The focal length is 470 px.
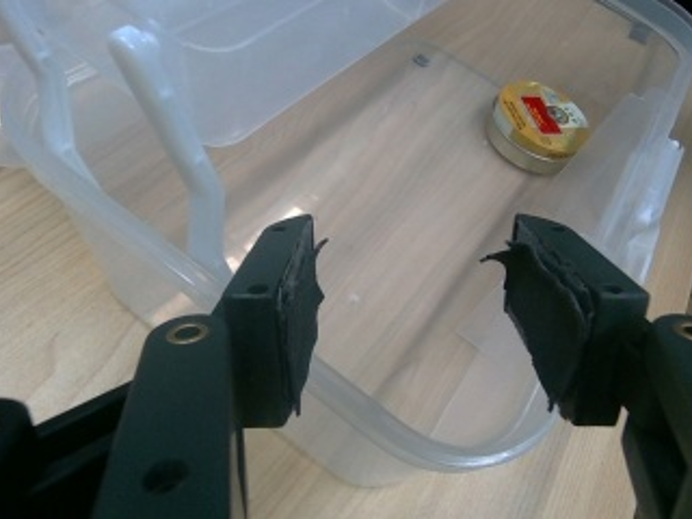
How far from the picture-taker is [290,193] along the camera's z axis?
274mm

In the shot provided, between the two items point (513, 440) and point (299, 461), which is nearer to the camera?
point (513, 440)

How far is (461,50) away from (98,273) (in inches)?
12.63

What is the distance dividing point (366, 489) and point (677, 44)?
309 mm

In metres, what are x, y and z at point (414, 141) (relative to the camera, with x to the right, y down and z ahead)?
(0.046, -0.079, 0.315)

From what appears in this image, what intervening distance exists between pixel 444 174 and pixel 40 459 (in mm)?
276

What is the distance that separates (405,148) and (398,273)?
0.319 feet

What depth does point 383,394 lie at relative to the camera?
222 mm

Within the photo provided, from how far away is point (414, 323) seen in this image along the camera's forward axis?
0.801 ft

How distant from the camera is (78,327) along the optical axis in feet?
0.71

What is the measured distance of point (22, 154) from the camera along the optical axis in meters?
0.14

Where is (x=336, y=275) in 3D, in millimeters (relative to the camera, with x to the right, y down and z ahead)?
(-5, 9, 251)

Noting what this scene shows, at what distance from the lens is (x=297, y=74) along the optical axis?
125mm

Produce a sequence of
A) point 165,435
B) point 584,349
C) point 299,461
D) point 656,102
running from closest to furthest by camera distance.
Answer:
point 165,435, point 584,349, point 299,461, point 656,102

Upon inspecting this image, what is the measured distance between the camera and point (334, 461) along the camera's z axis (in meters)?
0.20

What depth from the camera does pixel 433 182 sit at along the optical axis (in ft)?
0.98

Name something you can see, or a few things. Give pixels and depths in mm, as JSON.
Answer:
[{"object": "small round tin", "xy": [537, 124], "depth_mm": 308}]

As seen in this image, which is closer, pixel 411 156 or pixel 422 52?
pixel 411 156
